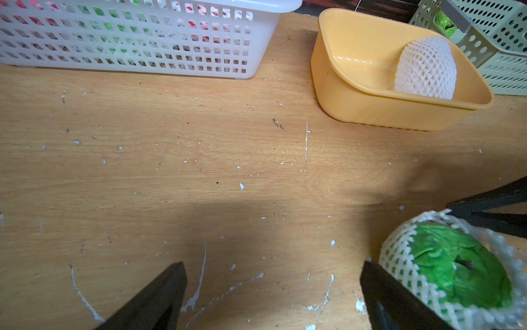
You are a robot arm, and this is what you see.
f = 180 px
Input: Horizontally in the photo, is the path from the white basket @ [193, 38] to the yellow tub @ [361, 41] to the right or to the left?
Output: Right
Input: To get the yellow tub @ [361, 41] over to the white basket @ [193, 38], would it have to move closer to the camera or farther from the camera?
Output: Closer
